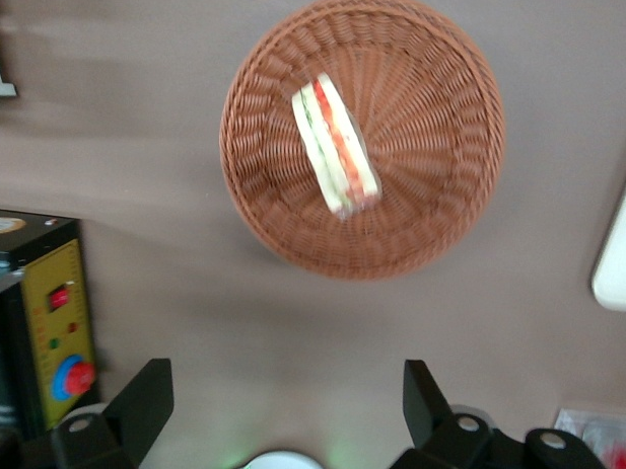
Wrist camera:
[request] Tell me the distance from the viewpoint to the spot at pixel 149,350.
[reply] 0.586 metres
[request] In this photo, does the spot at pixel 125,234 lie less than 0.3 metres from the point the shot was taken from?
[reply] no
